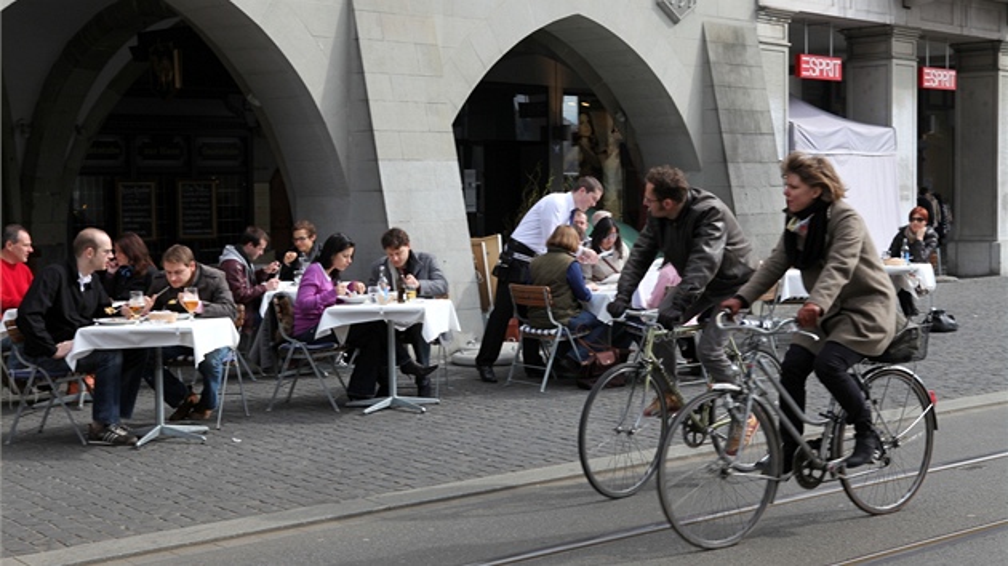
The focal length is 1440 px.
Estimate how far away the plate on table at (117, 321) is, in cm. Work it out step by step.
Endpoints: (94, 322), (140, 320)
Physical size ≈ 31.4 cm
Size in the image = √((140 − 94)² + (322 − 320)²) = 46 px
Depth = focal length × physical size ÷ size in the image = 1440 × 31.4 ÷ 46 = 983.0 cm
